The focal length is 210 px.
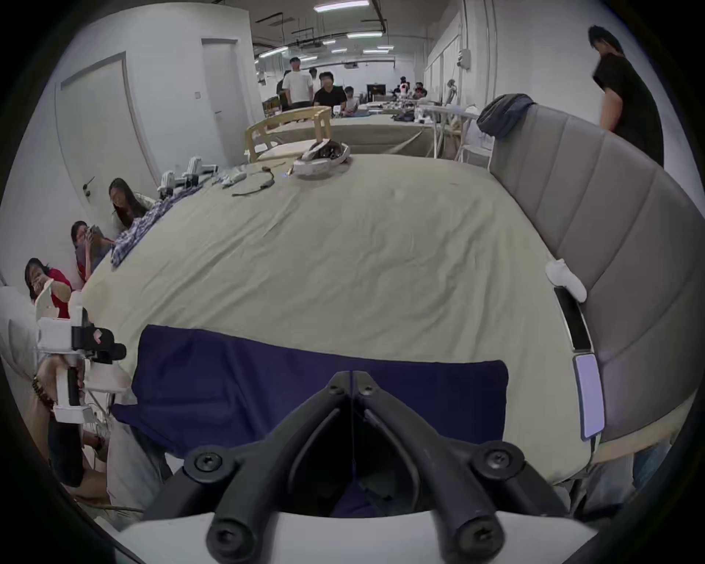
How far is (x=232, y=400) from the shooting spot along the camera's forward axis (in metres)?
0.234

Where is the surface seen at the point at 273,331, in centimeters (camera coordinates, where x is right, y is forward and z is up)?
(-12.8, 31.7, -7.9)

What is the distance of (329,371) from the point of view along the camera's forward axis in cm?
26.5

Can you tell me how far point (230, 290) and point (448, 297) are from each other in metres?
0.417

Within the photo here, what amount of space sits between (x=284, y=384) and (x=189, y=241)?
1.861ft

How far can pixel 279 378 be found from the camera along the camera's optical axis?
257mm

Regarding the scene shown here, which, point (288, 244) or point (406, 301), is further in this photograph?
point (288, 244)

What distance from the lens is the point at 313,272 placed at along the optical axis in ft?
1.291

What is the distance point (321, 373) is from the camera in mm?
262

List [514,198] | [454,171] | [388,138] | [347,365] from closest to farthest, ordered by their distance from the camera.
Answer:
[347,365] < [514,198] < [454,171] < [388,138]

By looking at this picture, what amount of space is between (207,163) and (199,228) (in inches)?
97.78

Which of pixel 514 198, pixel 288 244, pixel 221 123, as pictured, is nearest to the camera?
pixel 288 244

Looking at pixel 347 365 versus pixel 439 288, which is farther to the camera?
pixel 439 288

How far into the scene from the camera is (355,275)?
383mm

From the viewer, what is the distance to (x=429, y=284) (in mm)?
358

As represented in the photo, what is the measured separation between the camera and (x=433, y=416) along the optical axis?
0.703 ft

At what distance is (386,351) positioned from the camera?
0.287m

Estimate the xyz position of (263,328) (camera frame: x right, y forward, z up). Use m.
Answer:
(-0.147, 0.322, -0.075)

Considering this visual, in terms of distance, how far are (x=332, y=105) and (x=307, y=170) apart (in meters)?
2.867

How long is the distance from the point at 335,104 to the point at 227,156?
1.812 meters

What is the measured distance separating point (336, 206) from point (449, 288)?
1.210 feet

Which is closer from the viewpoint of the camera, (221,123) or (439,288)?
(439,288)

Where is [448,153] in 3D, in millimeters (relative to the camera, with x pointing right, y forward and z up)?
(951, 1666, 1277)
